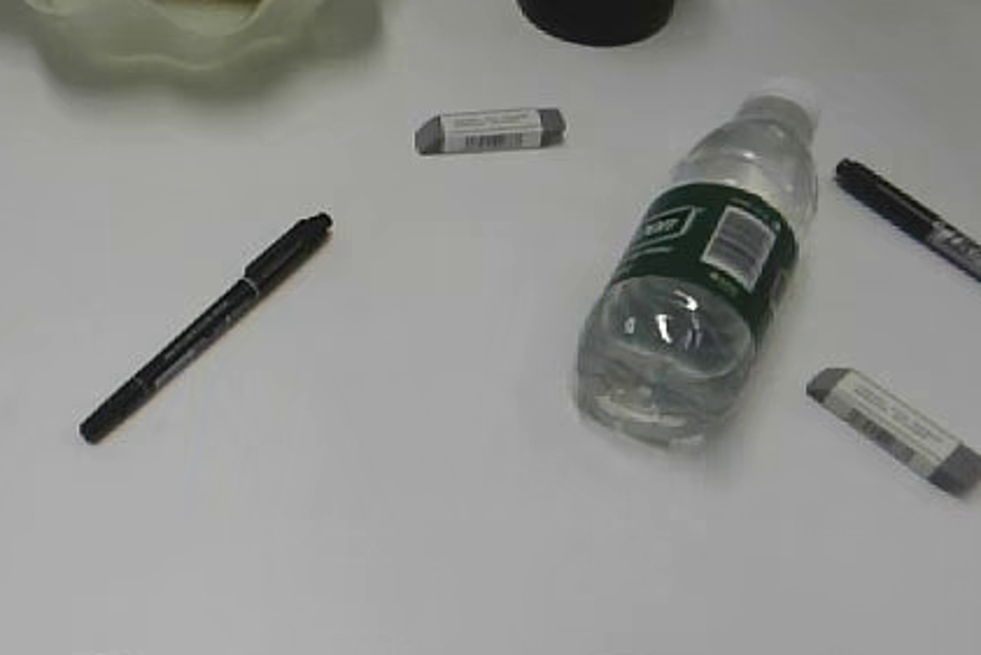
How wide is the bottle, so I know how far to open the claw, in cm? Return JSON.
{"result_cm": 5.5}

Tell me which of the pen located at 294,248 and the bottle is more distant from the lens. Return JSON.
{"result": "pen"}

